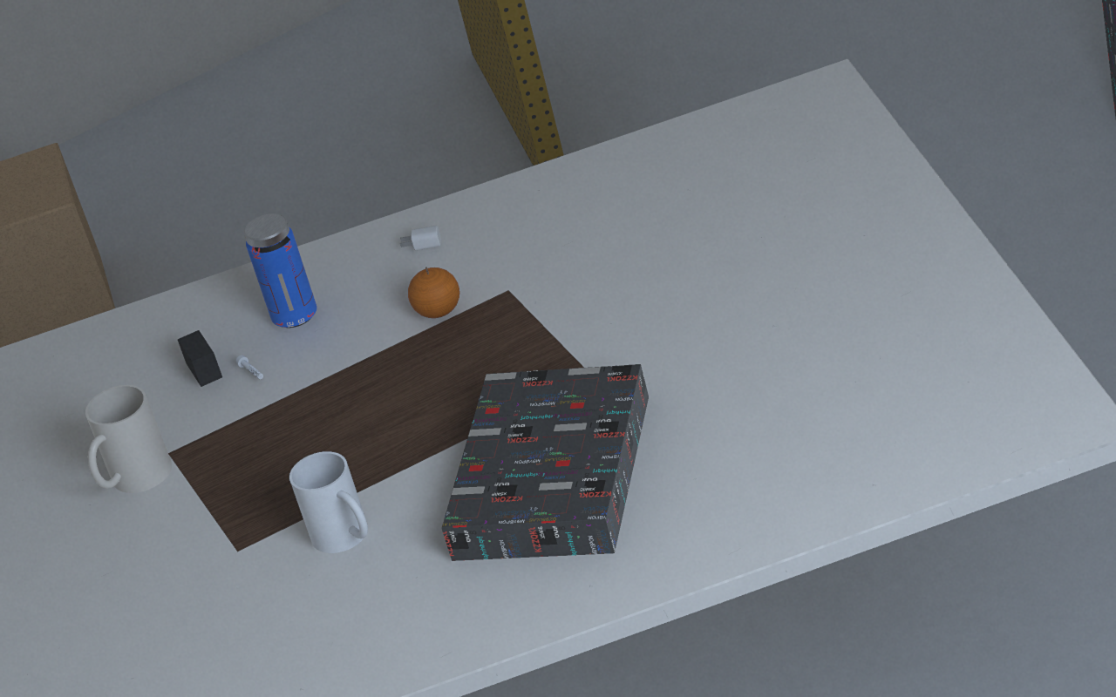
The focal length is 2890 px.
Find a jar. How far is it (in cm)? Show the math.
Location: (280, 271)
Opposite edges: (261, 215), (298, 325)
Apparent size = √((298 - 261)² + (325 - 215)²) = 116 px
True size ≈ 15.5 cm
Distance from the camera = focal length × true size / apparent size = 2890 × 15.5 / 116 = 386.2 cm
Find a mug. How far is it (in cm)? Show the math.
Location: (126, 440)
Opposite edges: (102, 391), (140, 492)
Apparent size = √((140 - 102)² + (492 - 391)²) = 108 px
True size ≈ 13.3 cm
Distance from the camera = focal length × true size / apparent size = 2890 × 13.3 / 108 = 355.9 cm
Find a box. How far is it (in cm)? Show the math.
Location: (547, 463)
Opposite edges: (459, 466), (635, 458)
Apparent size = √((635 - 459)² + (466 - 458)²) = 176 px
True size ≈ 20.8 cm
Distance from the camera = focal length × true size / apparent size = 2890 × 20.8 / 176 = 341.5 cm
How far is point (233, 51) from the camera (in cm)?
616.9
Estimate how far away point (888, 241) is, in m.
3.674
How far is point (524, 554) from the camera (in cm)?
333.3
